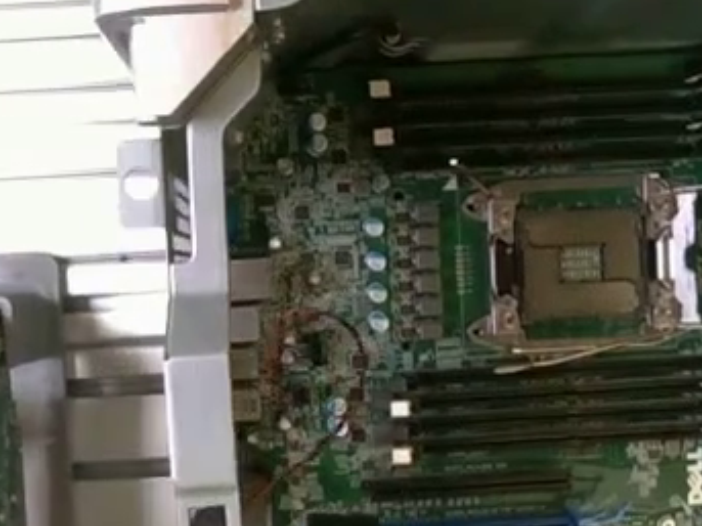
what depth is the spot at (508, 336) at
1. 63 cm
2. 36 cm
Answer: 2.
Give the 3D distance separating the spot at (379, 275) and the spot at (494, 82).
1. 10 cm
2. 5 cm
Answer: 1.
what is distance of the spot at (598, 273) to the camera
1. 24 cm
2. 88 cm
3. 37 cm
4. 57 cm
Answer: 3.
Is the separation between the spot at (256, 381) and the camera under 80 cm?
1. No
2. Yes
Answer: 2.
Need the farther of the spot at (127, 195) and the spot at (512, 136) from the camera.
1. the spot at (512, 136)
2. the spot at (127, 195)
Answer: 1.
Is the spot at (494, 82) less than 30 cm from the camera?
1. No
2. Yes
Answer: 1.
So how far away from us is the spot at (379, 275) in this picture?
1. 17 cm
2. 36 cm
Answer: 2.
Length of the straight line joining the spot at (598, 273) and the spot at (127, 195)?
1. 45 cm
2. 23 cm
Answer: 2.
